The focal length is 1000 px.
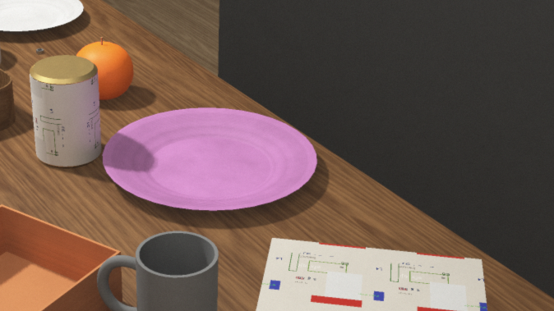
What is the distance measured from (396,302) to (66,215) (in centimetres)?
35.4

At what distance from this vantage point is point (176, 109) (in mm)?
1264

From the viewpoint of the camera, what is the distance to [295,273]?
959 mm

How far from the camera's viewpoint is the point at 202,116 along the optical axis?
121.5 centimetres

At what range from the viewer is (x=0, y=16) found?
151.1 cm

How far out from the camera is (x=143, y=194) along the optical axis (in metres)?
1.042

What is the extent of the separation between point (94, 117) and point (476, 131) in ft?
2.052

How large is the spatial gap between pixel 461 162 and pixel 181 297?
0.819 m

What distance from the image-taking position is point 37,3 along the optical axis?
5.102ft

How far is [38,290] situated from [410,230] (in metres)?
0.382

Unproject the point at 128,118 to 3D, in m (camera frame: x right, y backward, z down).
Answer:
(-0.184, -1.235, -0.046)

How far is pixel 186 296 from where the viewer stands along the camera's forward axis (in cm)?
80.2

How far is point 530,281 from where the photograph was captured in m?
1.471

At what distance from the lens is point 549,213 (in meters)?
1.408

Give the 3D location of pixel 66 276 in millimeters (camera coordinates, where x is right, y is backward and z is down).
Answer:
(-197, -932, 114)

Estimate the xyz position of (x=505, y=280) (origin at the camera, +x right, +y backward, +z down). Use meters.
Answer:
(0.220, -0.967, 0.121)
